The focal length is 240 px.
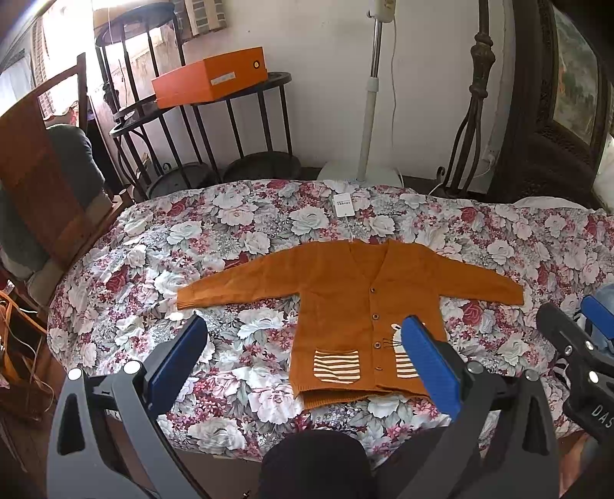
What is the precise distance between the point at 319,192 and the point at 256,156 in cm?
54.3

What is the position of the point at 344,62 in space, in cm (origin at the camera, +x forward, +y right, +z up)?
(67.4, 15.3, 72.7)

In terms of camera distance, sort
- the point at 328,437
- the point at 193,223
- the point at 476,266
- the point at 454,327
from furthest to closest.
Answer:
the point at 193,223, the point at 476,266, the point at 454,327, the point at 328,437

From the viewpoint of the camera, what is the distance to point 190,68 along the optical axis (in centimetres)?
40.0

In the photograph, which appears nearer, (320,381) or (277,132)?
(320,381)

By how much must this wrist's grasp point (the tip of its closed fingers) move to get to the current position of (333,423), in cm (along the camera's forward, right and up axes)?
(14.9, 4.3, -21.8)

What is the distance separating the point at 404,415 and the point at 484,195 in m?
1.05

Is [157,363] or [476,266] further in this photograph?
[476,266]

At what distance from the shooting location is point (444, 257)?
51.6cm

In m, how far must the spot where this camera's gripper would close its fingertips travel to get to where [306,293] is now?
0.36

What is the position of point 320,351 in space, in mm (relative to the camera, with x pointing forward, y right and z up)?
(408, 28, -183)

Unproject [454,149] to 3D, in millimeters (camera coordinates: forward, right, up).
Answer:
(723, 586, 405)

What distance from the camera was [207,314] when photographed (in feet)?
1.49

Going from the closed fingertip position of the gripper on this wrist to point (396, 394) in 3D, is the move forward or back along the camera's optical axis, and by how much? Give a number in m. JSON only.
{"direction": "forward", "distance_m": 0.162}

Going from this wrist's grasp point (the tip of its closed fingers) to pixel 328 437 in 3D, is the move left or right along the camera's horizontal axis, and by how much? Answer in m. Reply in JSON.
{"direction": "right", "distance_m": 0.032}

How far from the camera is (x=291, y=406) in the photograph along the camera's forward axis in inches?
11.94

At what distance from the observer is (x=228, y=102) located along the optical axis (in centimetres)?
80.5

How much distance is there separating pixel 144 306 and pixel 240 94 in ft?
1.95

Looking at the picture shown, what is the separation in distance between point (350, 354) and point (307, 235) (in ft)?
1.02

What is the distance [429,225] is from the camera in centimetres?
56.1

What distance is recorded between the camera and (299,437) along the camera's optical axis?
25.3cm

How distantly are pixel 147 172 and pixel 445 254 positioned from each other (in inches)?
55.55

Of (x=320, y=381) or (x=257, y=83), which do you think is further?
(x=257, y=83)

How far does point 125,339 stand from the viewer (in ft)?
1.28

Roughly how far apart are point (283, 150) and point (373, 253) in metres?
0.71

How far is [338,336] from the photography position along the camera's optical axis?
42.9cm

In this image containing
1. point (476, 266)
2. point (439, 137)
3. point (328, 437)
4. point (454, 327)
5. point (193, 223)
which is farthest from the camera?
point (439, 137)
